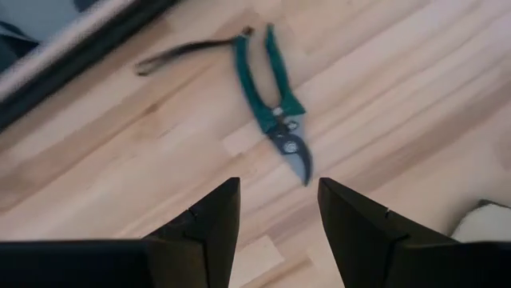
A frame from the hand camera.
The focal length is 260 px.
**Determine which is closer to the fingertips between the thin dark strap at pixel 192,46 and the green-handled pruning shears at pixel 291,147. Reply in plain English.**
Comparing distances from the fingertips to the thin dark strap at pixel 192,46 and to the green-handled pruning shears at pixel 291,147, the shorter one belongs to the green-handled pruning shears.

